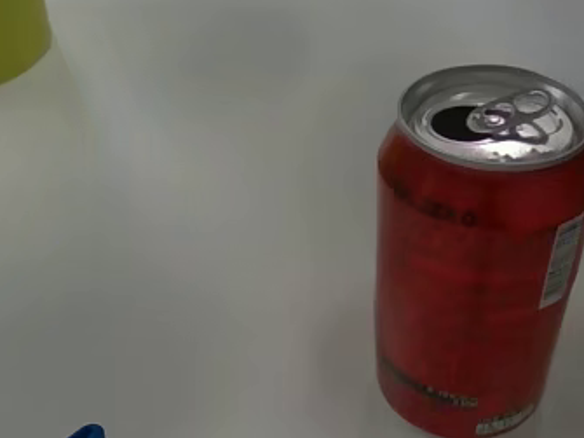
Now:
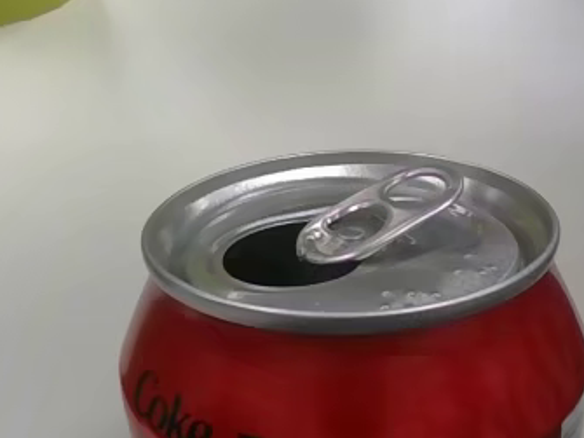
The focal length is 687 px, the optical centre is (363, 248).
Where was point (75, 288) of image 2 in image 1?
[56, 294]
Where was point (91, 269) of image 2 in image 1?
[69, 277]
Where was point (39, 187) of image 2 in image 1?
[20, 219]
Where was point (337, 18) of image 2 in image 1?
[278, 38]
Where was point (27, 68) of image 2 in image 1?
[3, 126]
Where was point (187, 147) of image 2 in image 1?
[148, 166]
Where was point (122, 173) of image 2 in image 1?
[92, 196]
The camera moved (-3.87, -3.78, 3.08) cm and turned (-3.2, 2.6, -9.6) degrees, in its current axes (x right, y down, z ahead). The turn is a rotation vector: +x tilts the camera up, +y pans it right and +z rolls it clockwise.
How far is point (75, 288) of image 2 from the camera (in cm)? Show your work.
Match in image 1: (56, 294)
Lens distortion: small
Corrected for the turn = (56, 294) rotated by (3.2, -2.6, 9.6) degrees = (18, 201)
Disparity in y = 201 - 288 = -87 px
Pixels from centre = 201 - 248 = -47 px
Depth = (focal length · move down - pixels from centre · move ahead) / disparity = (687 · (-3.78) - (-47) · 3.08) / (-87) = (-2596.86 - (-144.76)) / (-87) = -2452.1 / (-87) = 28.2 cm
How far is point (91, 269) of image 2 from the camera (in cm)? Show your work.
Match in image 1: (69, 277)
Lens distortion: small
Corrected for the turn = (69, 277) rotated by (3.2, -2.6, 9.6) degrees = (34, 186)
Disparity in y = 186 - 269 = -83 px
Pixels from centre = 186 - 248 = -62 px
Depth = (focal length · move down - pixels from centre · move ahead) / disparity = (687 · (-3.78) - (-62) · 3.08) / (-83) = (-2596.86 - (-190.96)) / (-83) = -2405.9 / (-83) = 29.0 cm
